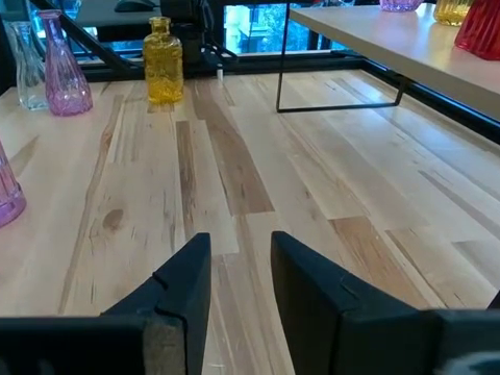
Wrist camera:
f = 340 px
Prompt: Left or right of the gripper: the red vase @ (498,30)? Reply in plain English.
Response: That's right.

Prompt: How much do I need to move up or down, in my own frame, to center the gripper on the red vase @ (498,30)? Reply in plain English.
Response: A correction of 7.5 centimetres up.

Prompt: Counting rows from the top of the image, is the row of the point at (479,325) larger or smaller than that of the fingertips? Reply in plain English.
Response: The row number is larger for the point at (479,325).

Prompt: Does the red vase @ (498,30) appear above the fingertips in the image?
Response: Yes.

